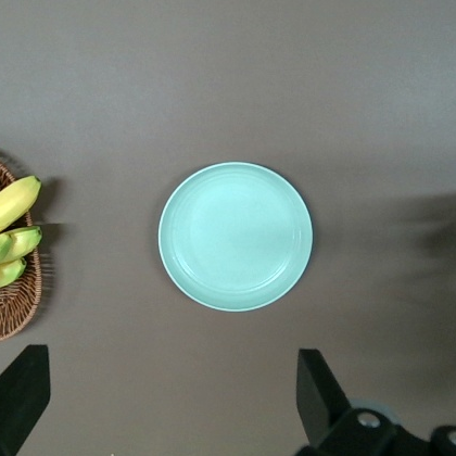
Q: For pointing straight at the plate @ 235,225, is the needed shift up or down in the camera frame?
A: Up.
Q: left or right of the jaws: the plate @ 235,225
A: Right.
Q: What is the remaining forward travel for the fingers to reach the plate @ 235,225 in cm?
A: 40.0 cm.
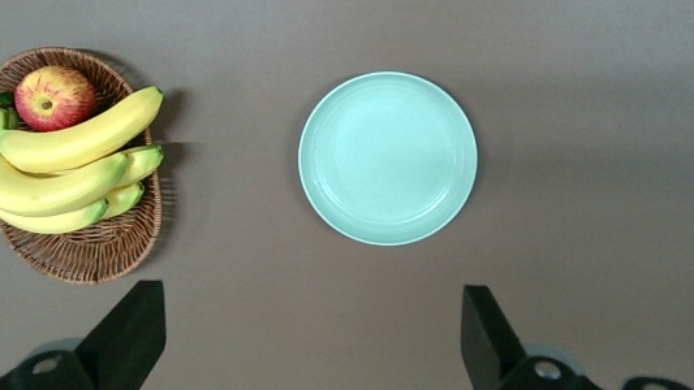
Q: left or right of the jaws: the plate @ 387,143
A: Right.
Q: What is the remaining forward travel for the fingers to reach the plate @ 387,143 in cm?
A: 41.7 cm.
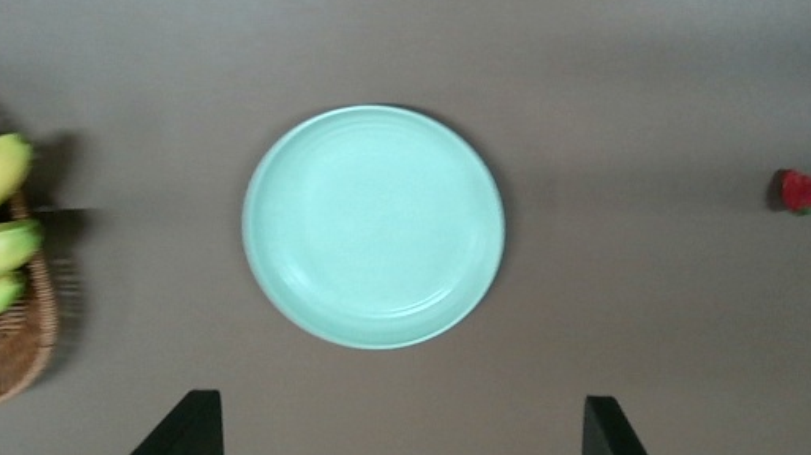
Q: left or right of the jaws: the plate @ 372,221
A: Left.
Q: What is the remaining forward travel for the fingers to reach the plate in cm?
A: 33.1 cm.
